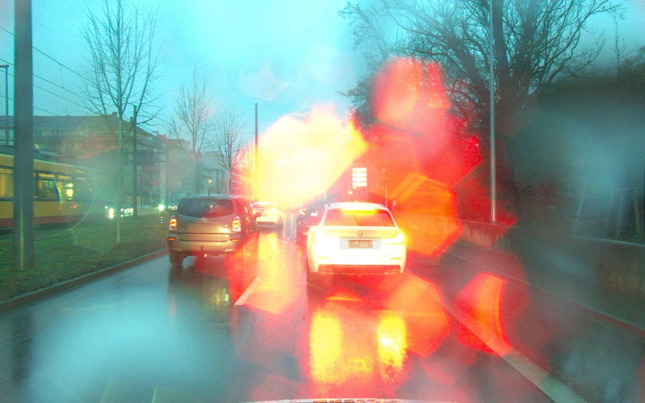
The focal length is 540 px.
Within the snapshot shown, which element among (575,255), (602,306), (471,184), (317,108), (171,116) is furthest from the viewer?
(317,108)

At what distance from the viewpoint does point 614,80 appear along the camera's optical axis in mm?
11092

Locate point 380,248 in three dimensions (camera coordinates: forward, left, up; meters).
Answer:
(9.27, -0.90, -0.81)

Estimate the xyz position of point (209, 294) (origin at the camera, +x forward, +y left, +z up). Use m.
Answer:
(11.48, 2.50, -1.94)

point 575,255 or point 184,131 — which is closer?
point 575,255

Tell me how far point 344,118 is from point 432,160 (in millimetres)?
38720

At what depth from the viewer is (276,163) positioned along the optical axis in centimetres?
6592

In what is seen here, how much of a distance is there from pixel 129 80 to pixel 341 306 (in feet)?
34.2

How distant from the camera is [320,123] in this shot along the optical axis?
67.2 meters

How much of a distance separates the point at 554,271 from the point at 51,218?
21.7 m

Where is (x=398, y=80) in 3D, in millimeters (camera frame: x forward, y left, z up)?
(27163, -3522, 5634)

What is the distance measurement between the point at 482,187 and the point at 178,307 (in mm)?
13311

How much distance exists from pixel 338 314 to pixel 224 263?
3.53 m

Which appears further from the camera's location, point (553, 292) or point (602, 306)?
point (553, 292)

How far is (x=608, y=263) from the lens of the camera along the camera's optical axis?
9063mm

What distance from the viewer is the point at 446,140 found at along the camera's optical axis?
97.1 feet

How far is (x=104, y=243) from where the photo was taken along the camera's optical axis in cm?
1777

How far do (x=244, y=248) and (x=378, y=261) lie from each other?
12.2 ft

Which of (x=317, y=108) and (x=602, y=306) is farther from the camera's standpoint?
(x=317, y=108)

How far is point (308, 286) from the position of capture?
9144mm

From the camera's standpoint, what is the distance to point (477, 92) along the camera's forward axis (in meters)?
21.5

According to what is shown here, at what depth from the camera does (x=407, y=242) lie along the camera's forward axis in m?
9.27

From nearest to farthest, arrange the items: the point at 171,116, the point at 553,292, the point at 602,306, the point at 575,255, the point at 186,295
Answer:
the point at 602,306 → the point at 553,292 → the point at 575,255 → the point at 186,295 → the point at 171,116
